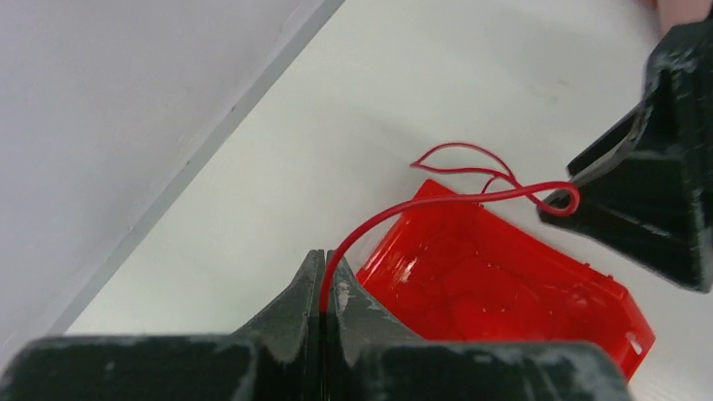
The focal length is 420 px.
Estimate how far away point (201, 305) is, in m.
0.388
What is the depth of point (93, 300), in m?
0.415
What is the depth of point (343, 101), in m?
0.431
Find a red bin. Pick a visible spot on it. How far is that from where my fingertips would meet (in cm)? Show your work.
Where the fingertips would meet: pixel (326, 256), depth ≈ 14.9 cm
Red bin: pixel (505, 281), depth ≈ 32.9 cm
Ahead = object depth - fingertip depth = 32.9 - 14.9 = 18.0 cm
Right of the fingertips ≈ 13.9 cm
Down from the fingertips ≈ 4.2 cm
Distance = √(ahead² + right² + down²) = √(18.0² + 13.9² + 4.2²) = 23.1 cm
